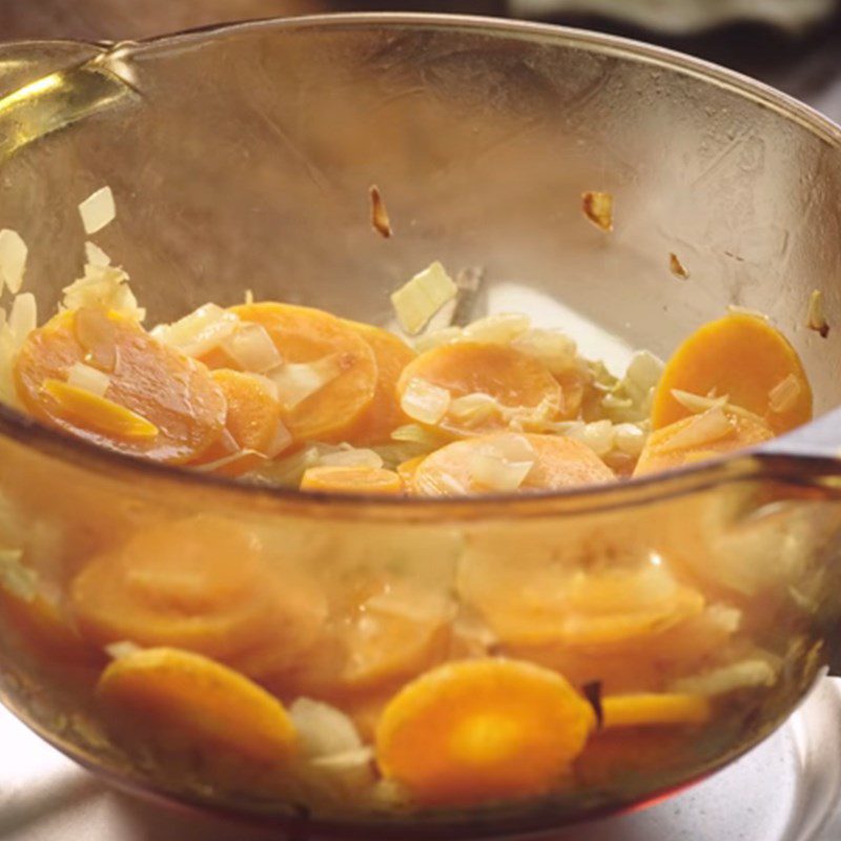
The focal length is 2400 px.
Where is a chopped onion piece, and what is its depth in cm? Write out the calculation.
Pixel: (729, 678)
Opposite edges: (671, 688), (776, 670)
Size in pixels = √((776 − 671)² + (688 − 670)²) = 107 px
Real size ≈ 1.6 cm
Depth = focal length × real size ÷ size in pixels = 2400 × 1.6 ÷ 107 = 35.9 cm
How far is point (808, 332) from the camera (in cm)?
47.2
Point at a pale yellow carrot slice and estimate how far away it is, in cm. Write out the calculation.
Pixel: (132, 395)
Opposite edges: (23, 347), (221, 429)
Size in pixels = √((221 − 23)² + (429 − 347)²) = 214 px
Real size ≈ 4.1 cm
Depth = focal length × real size ÷ size in pixels = 2400 × 4.1 ÷ 214 = 46.0 cm
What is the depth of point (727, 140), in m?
0.489
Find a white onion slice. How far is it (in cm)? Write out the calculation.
Pixel: (198, 330)
Opposite edges: (158, 340), (239, 320)
Size in pixels = √((239 − 158)² + (340 − 320)²) = 83 px
Real size ≈ 1.7 cm
Depth = focal length × real size ÷ size in pixels = 2400 × 1.7 ÷ 83 = 49.2 cm
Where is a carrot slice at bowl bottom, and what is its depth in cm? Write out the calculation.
Pixel: (481, 732)
Opposite edges: (376, 746), (593, 715)
Size in pixels = √((593 − 376)² + (746 − 715)²) = 219 px
Real size ≈ 3.2 cm
Depth = focal length × real size ÷ size in pixels = 2400 × 3.2 ÷ 219 = 35.1 cm
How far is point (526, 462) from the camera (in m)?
0.452
